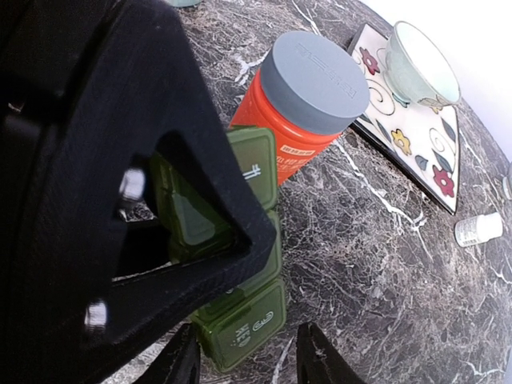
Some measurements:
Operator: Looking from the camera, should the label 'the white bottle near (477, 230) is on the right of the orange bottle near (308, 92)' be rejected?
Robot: no
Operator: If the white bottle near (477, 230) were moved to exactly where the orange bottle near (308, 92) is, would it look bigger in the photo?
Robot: yes
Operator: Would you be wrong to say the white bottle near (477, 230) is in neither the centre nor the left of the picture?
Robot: no
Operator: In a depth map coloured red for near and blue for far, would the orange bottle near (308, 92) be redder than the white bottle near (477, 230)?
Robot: yes
